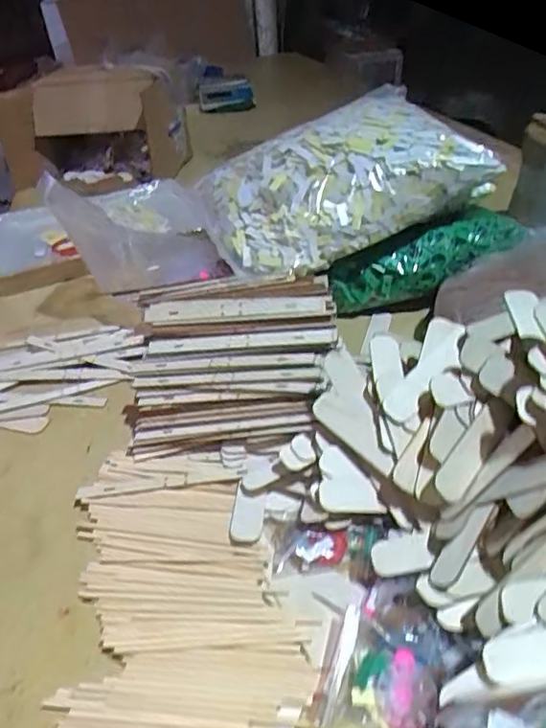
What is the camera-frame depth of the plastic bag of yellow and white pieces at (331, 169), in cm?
74.6
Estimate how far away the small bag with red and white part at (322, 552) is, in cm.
47.3
